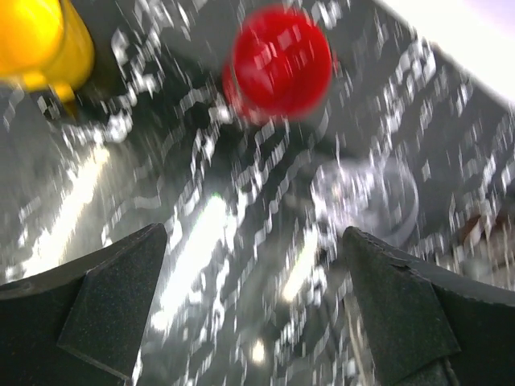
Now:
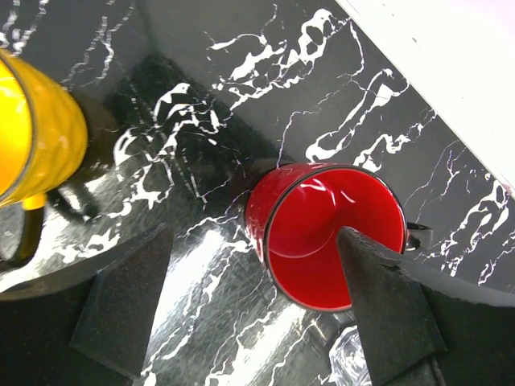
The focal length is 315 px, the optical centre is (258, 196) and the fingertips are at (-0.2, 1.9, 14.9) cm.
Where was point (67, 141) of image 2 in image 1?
[82, 49]
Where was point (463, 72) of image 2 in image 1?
out of view
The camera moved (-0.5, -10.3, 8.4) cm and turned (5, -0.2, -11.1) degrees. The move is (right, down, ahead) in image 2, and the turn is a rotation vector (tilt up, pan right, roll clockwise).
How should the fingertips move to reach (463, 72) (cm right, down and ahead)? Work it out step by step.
Same point in image 1: out of view, so can't triangulate
Depth ≈ 25.9 cm
Right of the camera ≈ 17.1 cm
Down from the camera ≈ -10.3 cm
From the fingertips = (right, down, depth) - fingertips = (17.1, -10.3, 25.9) - (-0.2, 1.9, 14.9) = (17.3, -12.2, 11.0) cm
Would the fingertips close on that exact spot? no
